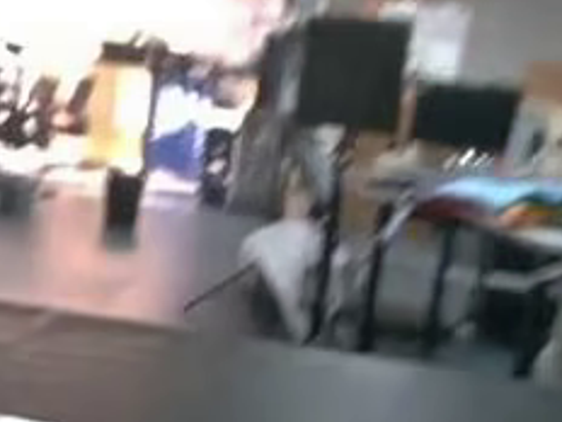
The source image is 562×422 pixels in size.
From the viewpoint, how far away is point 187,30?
6.68 meters

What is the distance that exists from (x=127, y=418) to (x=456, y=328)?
11.774ft

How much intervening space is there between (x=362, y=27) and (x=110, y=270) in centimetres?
231.8

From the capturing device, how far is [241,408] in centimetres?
53.9

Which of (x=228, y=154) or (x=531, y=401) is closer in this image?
(x=531, y=401)

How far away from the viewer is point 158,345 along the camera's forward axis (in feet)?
2.10

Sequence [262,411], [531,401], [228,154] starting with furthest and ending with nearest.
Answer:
[228,154], [531,401], [262,411]

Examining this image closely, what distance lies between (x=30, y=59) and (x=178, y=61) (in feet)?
4.02

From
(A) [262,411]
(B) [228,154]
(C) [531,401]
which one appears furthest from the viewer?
(B) [228,154]

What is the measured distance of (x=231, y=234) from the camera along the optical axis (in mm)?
5614

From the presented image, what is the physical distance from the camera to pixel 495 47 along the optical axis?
7.08 m

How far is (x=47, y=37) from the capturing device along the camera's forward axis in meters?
6.08

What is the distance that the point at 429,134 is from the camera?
420.1 cm

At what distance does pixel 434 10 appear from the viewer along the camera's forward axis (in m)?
7.02

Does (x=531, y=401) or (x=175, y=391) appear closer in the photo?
(x=175, y=391)

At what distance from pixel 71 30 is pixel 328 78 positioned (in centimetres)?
432.2

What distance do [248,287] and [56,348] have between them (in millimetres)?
3497

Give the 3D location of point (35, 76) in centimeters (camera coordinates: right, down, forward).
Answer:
(-189.7, -102.7, 605.6)

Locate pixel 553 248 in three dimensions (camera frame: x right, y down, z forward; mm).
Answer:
(505, 75, 1561)

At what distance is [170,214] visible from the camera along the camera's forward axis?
607.2cm

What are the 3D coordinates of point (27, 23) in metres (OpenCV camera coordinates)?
(-1.927, -1.414, 5.995)

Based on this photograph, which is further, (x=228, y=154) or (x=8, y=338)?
(x=228, y=154)

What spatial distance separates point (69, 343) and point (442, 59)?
675.3 centimetres
